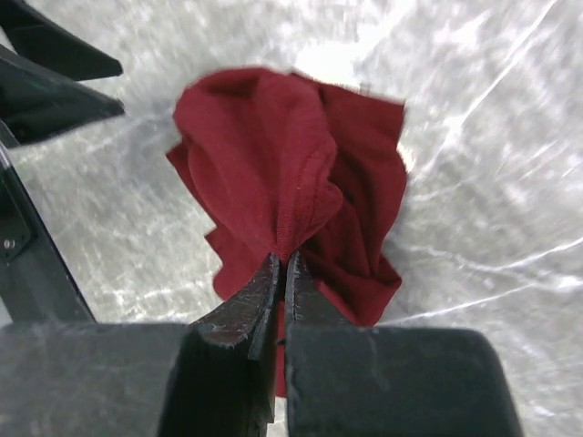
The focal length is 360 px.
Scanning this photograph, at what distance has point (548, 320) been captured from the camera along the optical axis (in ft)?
0.923

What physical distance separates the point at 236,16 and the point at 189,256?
0.265 meters

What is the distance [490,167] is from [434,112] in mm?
66

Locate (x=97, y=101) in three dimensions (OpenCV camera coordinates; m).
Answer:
(-0.159, -0.091, 0.280)

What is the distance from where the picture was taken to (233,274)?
0.362 m

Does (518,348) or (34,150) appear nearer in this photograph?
(518,348)

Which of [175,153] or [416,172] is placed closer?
[416,172]

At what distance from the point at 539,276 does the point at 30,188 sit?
60.6 centimetres

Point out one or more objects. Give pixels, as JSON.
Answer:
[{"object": "t-shirt", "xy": [273, 156]}]

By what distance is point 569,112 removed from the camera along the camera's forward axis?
0.914ft

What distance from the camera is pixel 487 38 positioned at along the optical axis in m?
0.299

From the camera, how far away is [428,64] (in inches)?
12.40

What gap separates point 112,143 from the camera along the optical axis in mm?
438

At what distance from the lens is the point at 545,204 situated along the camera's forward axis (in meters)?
0.283

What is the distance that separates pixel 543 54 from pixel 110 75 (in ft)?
1.246

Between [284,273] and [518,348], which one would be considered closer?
[284,273]

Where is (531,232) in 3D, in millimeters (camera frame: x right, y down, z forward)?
(188, 13, 286)

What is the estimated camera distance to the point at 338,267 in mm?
295
